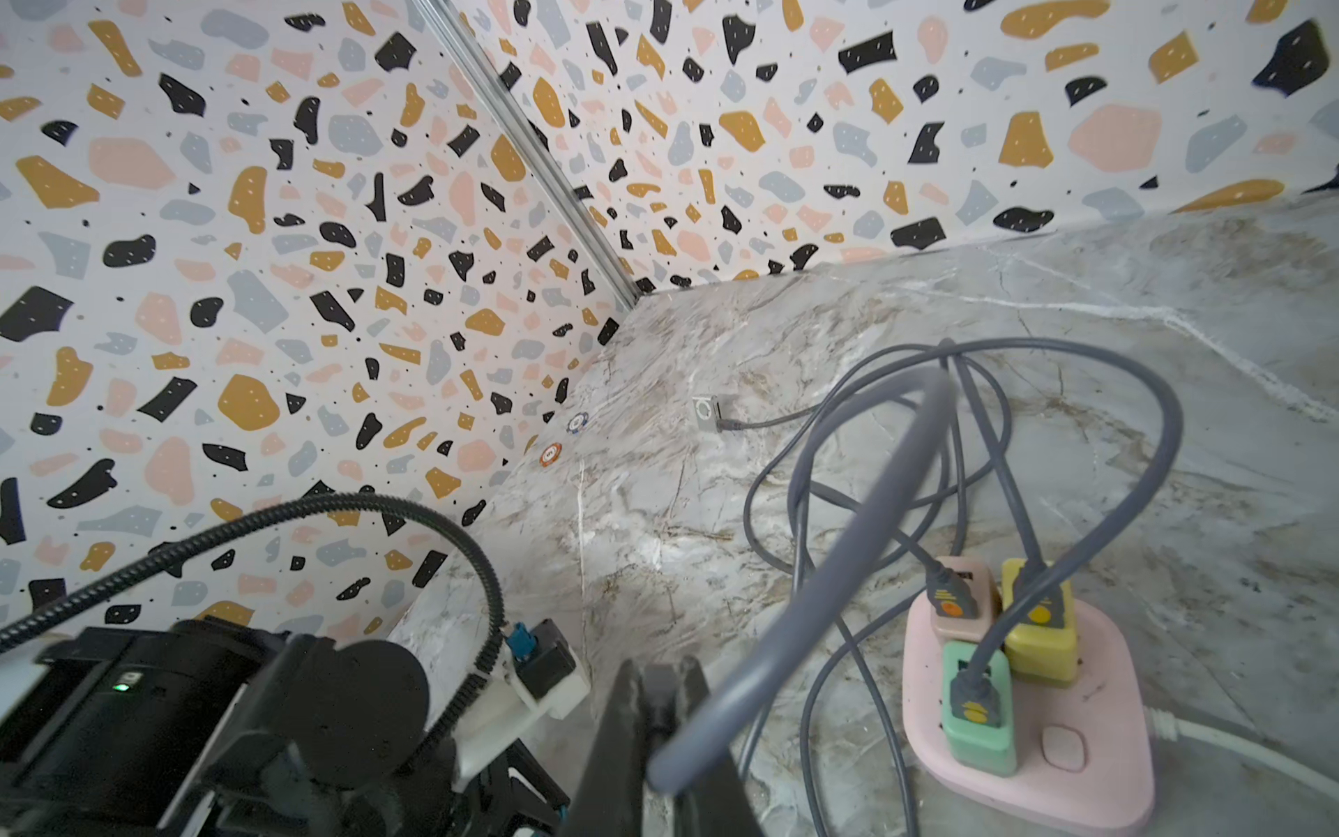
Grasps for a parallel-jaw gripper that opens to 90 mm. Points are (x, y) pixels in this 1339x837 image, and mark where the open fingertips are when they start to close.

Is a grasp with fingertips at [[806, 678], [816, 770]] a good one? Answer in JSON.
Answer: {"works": false, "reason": "slips"}

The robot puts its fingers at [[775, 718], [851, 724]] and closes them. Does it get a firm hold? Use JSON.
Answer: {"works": true}

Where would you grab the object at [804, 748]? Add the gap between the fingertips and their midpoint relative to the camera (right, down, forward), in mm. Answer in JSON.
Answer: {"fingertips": [[788, 721], [833, 734]], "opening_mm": 29, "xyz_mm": [96, 184, 298]}

